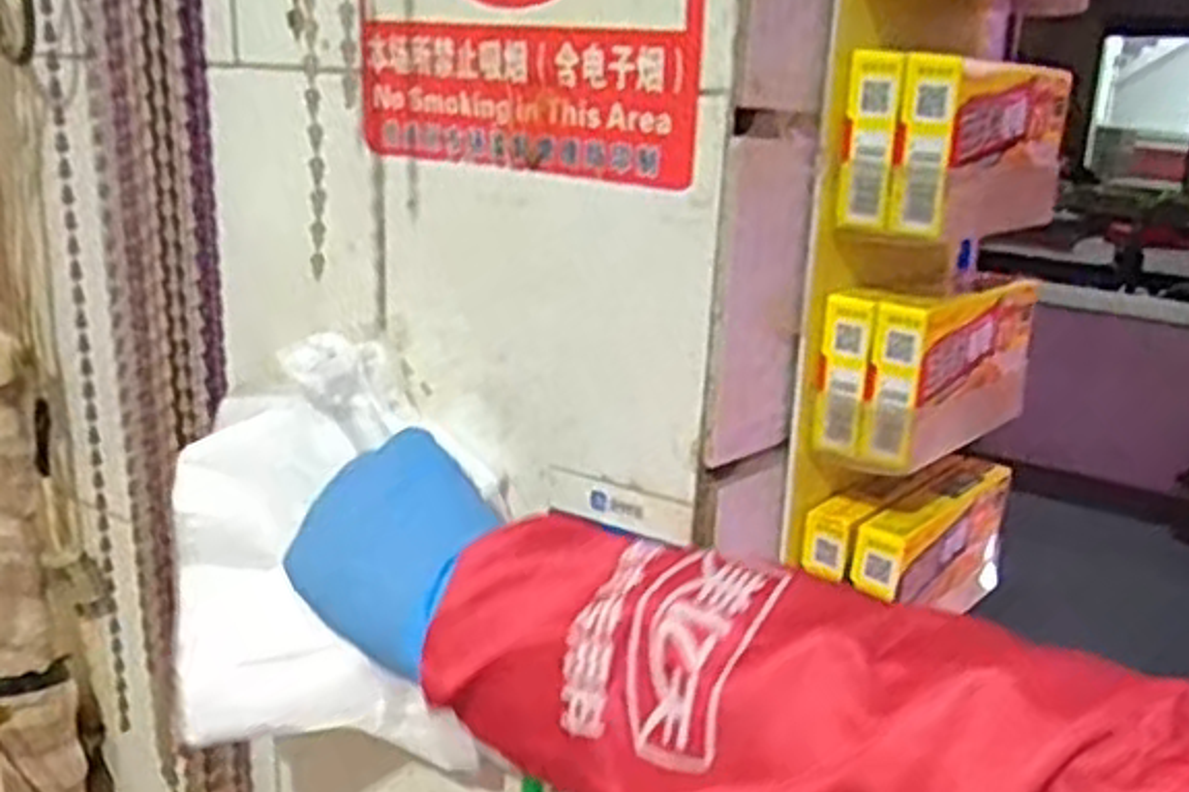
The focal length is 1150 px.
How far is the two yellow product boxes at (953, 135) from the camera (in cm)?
54.5
